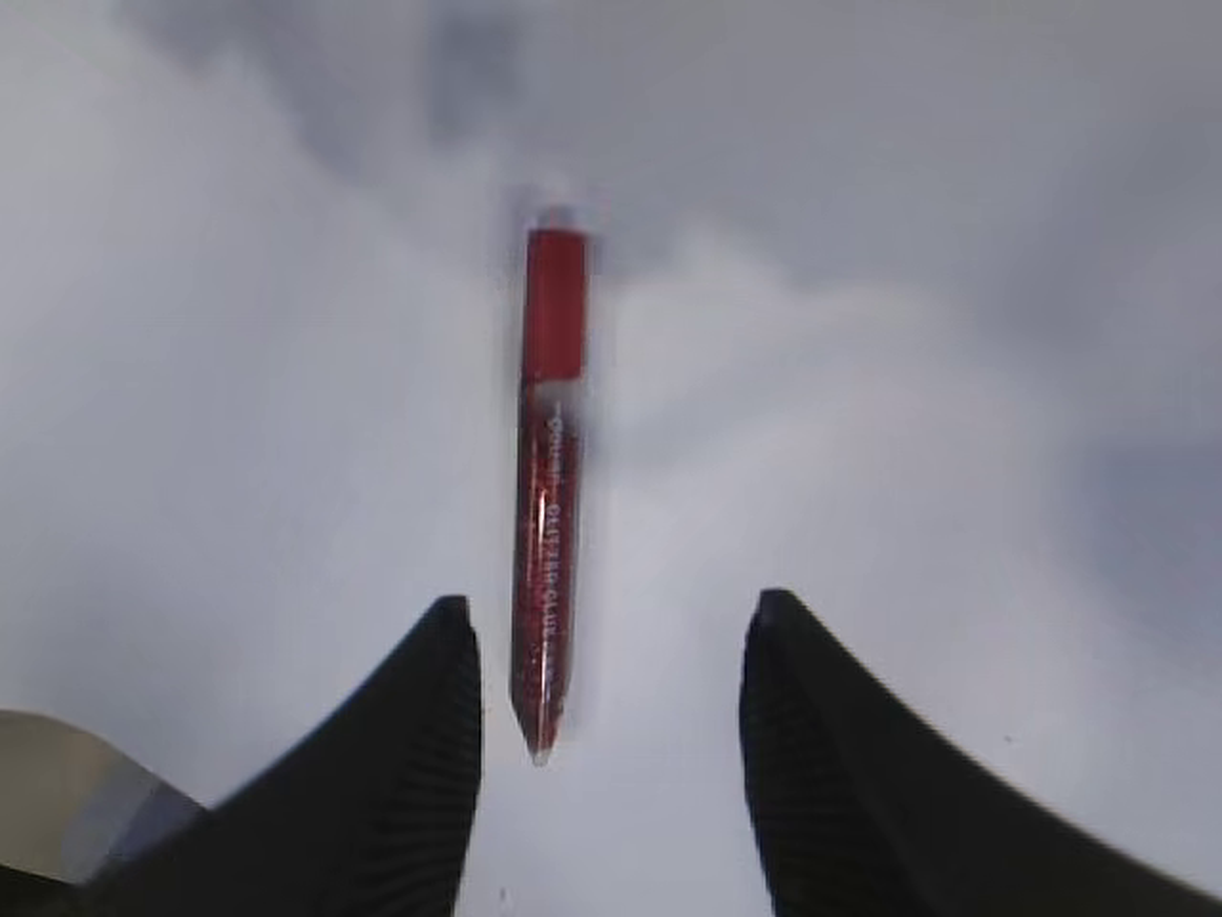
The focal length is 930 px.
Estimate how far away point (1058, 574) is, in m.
0.216
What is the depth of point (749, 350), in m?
0.214
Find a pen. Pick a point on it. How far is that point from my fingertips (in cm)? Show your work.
Where the fingertips would meet: pixel (606, 618), depth ≈ 12.1 cm
Pen: pixel (548, 537), depth ≈ 21.8 cm
Forward = object depth − fingertip depth = 21.8 − 12.1 = 9.7 cm
Right of the fingertips ≈ -1.4 cm
Down from the fingertips ≈ 0.2 cm
Distance = √(forward² + right² + down²) = √(9.7² + (-1.4)² + 0.2²) = 9.8 cm
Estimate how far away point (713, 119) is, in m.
0.205
